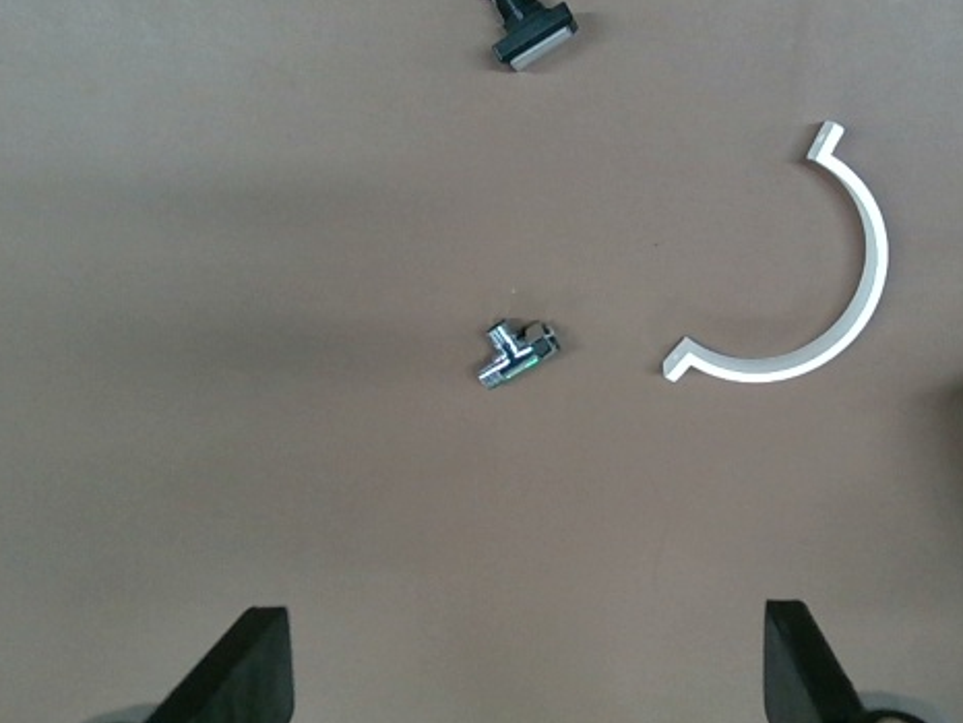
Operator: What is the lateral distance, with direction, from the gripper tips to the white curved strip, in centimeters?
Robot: right: 8.0 cm
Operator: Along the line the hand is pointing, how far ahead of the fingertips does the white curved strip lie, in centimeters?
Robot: approximately 37.0 cm
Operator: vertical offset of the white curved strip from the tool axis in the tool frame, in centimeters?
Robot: up: 0.5 cm
